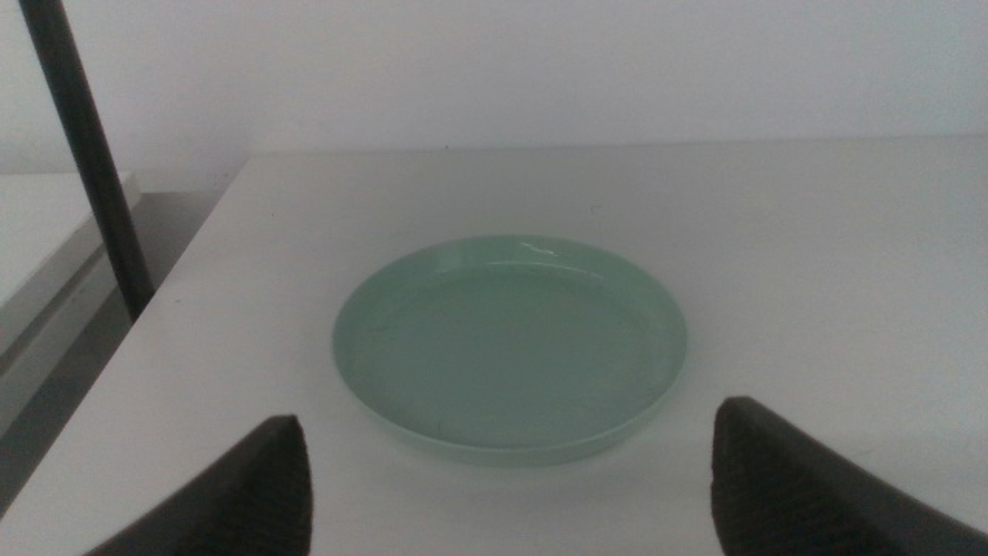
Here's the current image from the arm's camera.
Input: Distance, please: fingertips to the mint green bowl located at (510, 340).
Output: 26.9 cm.
Input: left/right distance from the fingertips to the black pole
Output: Left by 23.0 cm.
Input: How far does the hand need to go straight ahead to be even with the black pole?
Output: 28.9 cm.
